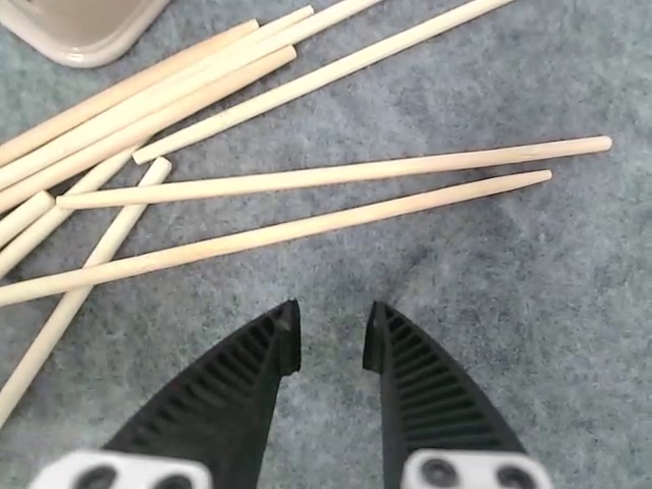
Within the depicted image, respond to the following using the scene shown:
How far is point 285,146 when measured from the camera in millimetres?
161

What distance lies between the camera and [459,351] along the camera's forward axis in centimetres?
16.0

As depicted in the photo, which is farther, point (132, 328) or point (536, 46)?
point (536, 46)

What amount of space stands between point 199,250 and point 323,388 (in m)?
0.06

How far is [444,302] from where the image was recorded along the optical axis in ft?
0.53

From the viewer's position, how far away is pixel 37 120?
150 millimetres

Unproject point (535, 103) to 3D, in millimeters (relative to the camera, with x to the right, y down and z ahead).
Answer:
(79, -50, 173)

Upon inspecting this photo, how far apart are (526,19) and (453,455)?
0.16 metres

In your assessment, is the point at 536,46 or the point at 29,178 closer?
the point at 29,178

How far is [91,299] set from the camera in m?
0.15

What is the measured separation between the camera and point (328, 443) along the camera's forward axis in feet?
0.50

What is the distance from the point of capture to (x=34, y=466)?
0.14 meters

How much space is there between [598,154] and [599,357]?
0.244ft

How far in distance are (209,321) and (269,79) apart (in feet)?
0.28

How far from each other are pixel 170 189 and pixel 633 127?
17.2cm

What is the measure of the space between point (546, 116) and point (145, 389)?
16.9 centimetres

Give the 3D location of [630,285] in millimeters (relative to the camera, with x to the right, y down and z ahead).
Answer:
(113, 17, 170)

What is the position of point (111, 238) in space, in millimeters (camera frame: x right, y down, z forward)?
(-66, 0, 147)

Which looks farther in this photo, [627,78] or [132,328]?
[627,78]

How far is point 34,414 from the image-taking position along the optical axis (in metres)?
0.14

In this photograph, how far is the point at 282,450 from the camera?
0.490 feet
